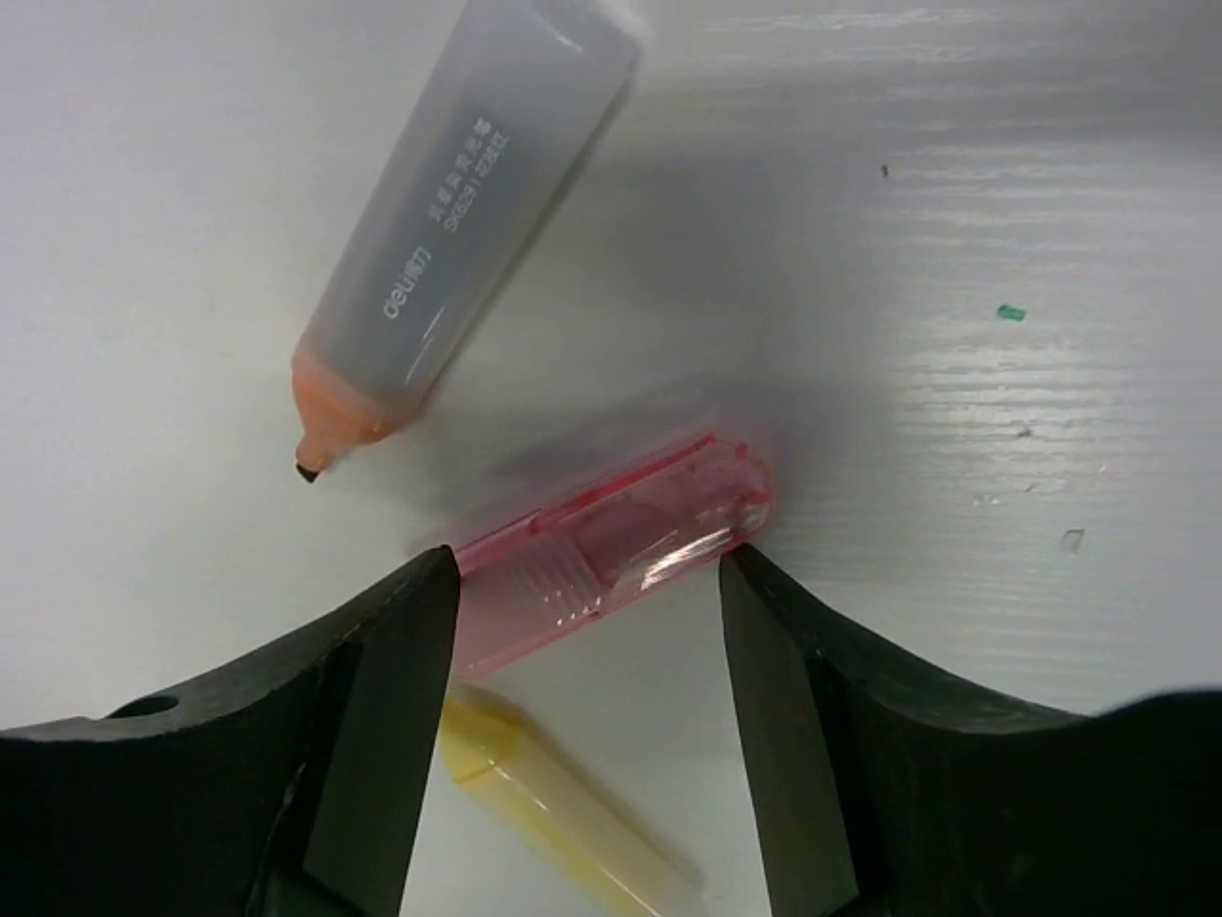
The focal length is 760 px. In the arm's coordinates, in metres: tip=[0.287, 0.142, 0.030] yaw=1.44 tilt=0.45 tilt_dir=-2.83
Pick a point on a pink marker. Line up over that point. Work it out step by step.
Pink marker: pixel (611, 551)
Where the gripper would land: (591, 555)
Gap right in the picture ≈ 0.004 m
Gap up in the picture ≈ 0.002 m
Picture right, in the arm's axes = (cos(yaw), sin(yaw)) = (cos(1.44), sin(1.44)) = (0.130, 0.991)
Picture up, in the arm's axes = (-sin(yaw), cos(yaw)) = (-0.991, 0.130)
Move = gap right × picture right + gap up × picture up = 0.004 × (0.130, 0.991) + 0.002 × (-0.991, 0.130) = (-0.001, 0.004) m
Goal = tip + move = (0.287, 0.142) + (-0.001, 0.004) = (0.286, 0.146) m
Length of the move = √((-0.001)² + 0.004²) = 0.004 m
Lined up already (within 0.02 m)? 0.004 < 0.02, so yes
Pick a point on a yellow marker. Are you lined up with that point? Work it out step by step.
Yellow marker: pixel (556, 805)
Where the gripper would land: (591, 555)
Gap right in the picture ≈ -0.011 m
Gap up in the picture ≈ -0.077 m
Picture right, in the arm's axes = (cos(yaw), sin(yaw)) = (cos(1.44), sin(1.44)) = (0.130, 0.991)
Picture up, in the arm's axes = (-sin(yaw), cos(yaw)) = (-0.991, 0.130)
Move = gap right × picture right + gap up × picture up = -0.011 × (0.130, 0.991) + (-0.077) × (-0.991, 0.130) = (0.075, -0.021) m
Goal = tip + move = (0.287, 0.142) + (0.075, -0.021) = (0.362, 0.121) m
Length of the move = √(0.075² + (-0.021)²) = 0.078 m
Lined up (within 0.02 m)? 0.078 ≥ 0.02, so no
